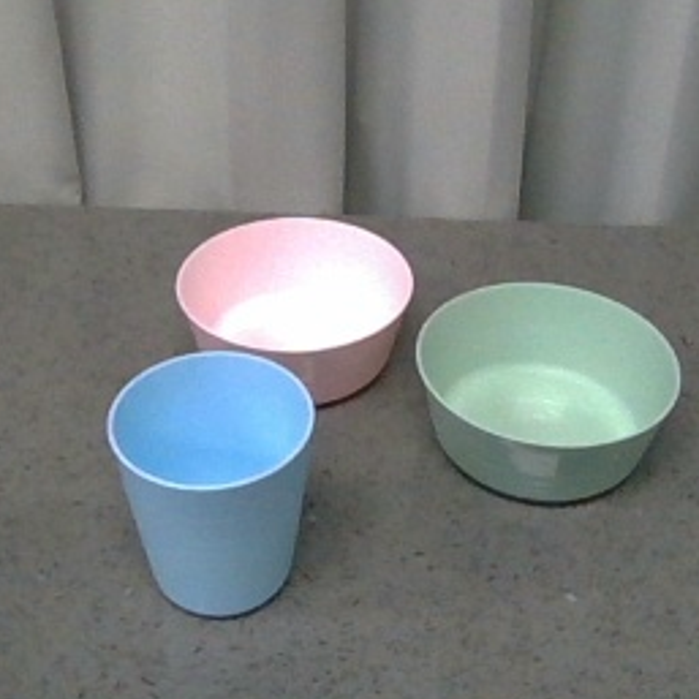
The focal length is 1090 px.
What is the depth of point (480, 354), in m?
0.544
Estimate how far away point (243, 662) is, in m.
0.409
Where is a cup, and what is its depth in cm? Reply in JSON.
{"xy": [210, 431], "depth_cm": 45.0}
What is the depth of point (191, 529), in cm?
38.8
